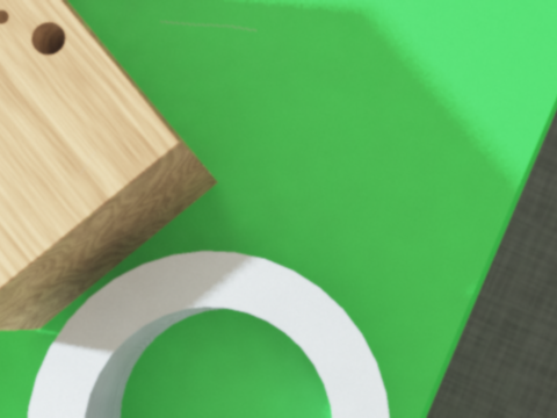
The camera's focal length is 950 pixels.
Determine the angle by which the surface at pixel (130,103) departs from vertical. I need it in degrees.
90 deg
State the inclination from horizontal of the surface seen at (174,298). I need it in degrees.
0 deg
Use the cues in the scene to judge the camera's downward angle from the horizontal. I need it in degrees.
82 deg
